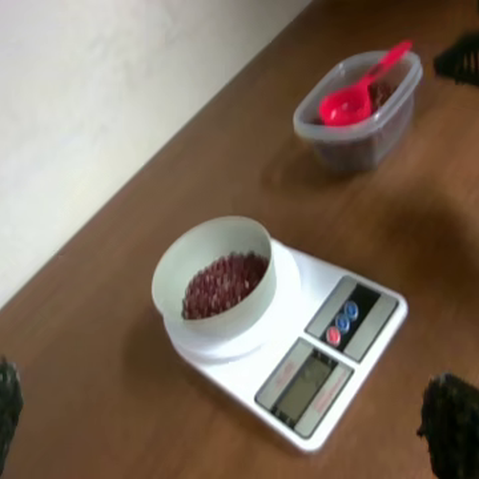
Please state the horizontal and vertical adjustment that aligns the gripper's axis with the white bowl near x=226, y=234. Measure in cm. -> left: 0.4 centimeters, down: 11.4 centimeters
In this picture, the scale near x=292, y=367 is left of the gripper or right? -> right
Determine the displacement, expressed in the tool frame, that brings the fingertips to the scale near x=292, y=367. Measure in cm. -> right: 5.2 centimeters, down: 18.3 centimeters, forward: 20.8 centimeters
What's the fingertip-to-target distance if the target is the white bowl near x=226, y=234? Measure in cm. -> 34.2 centimeters
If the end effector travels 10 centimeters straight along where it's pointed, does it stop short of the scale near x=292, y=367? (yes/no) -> yes
